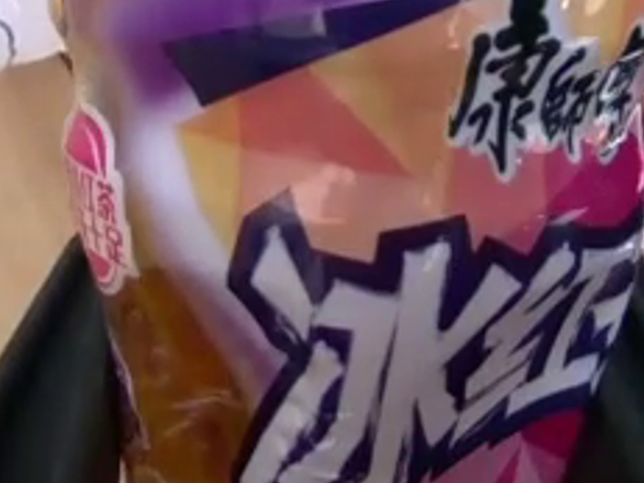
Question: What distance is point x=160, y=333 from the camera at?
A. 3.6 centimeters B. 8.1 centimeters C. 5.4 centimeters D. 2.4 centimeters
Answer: B. 8.1 centimeters

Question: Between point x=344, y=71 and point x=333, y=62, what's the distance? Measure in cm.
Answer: 0.1 centimeters

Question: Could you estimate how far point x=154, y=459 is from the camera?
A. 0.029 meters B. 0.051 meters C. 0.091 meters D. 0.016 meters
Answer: C. 0.091 meters

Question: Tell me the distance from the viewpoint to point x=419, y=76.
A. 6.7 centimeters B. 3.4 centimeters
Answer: A. 6.7 centimeters

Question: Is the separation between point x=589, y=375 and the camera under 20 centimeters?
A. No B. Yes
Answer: B. Yes

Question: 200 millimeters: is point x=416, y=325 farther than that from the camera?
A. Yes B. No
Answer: B. No

